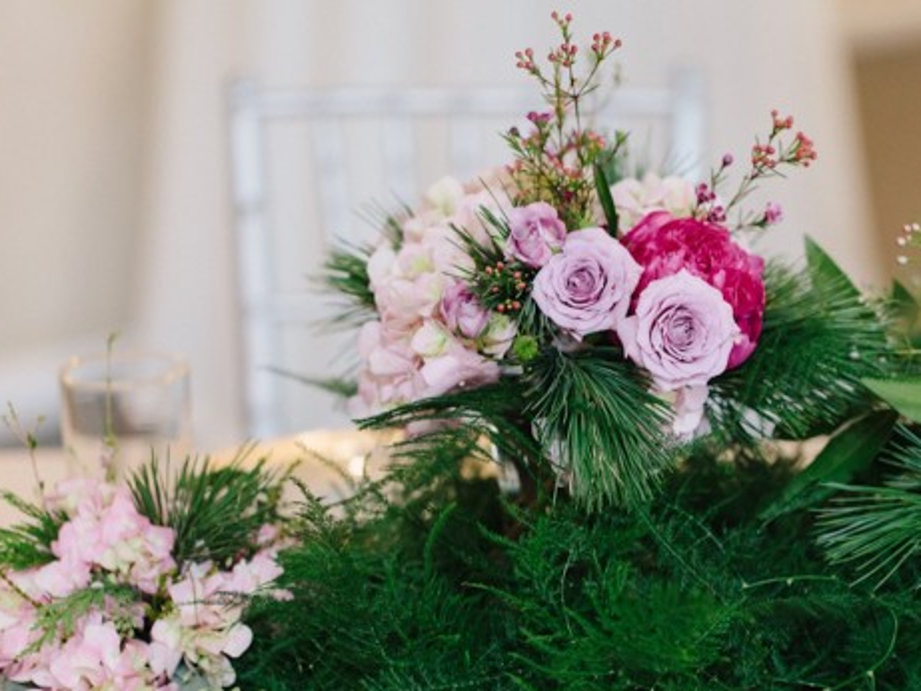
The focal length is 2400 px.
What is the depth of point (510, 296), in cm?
139.7
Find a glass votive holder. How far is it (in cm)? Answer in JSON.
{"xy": [124, 410], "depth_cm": 165.4}
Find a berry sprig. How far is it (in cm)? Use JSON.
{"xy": [562, 124], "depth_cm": 142.7}
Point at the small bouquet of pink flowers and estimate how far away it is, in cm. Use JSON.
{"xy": [590, 302], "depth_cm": 136.6}
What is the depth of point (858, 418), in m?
1.486
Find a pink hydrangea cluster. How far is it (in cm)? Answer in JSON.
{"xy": [108, 640], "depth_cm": 138.6}
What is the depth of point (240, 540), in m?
1.475
